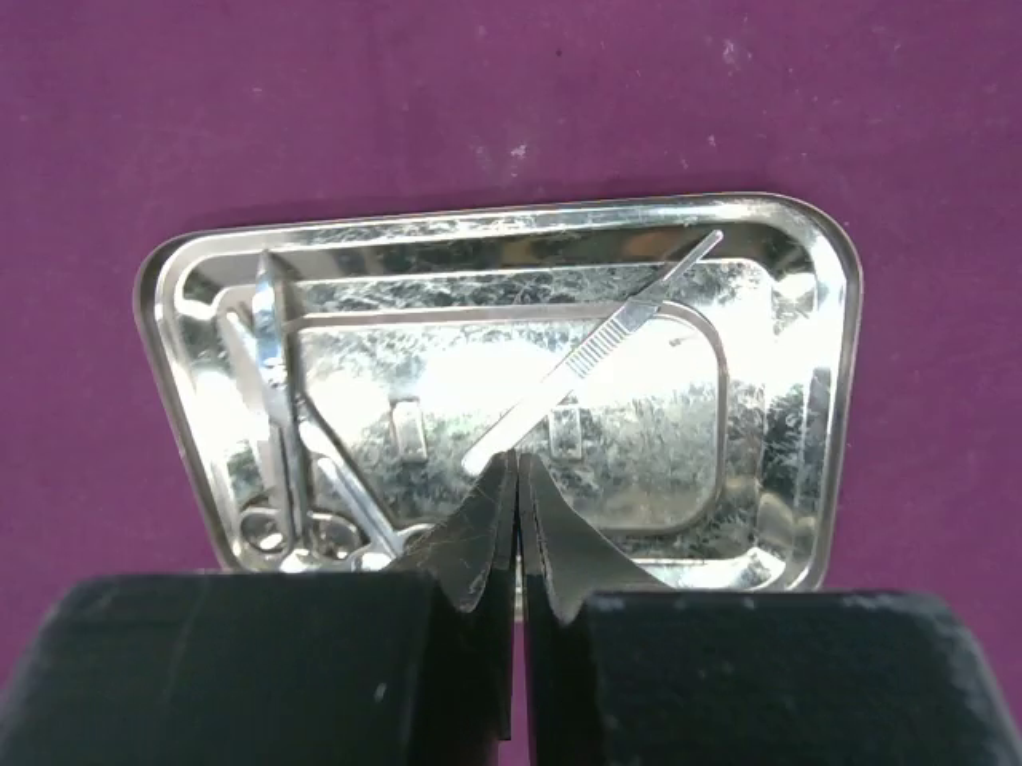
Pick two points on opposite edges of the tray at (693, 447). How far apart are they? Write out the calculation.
Real span ≈ 25.6 cm
Edge pixels: (162, 391), (848, 391)
Span in the image = 848 - 162 = 686 px
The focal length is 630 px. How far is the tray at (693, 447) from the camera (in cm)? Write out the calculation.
Depth = focal length × real span / span in the image = 630 × 25.6 / 686 = 23.5 cm
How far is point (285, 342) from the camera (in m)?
0.23
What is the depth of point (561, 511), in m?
0.10
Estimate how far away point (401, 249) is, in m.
0.21
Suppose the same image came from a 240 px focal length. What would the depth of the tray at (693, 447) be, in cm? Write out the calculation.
Depth = focal length × real span / span in the image = 240 × 25.6 / 686 = 9.0 cm
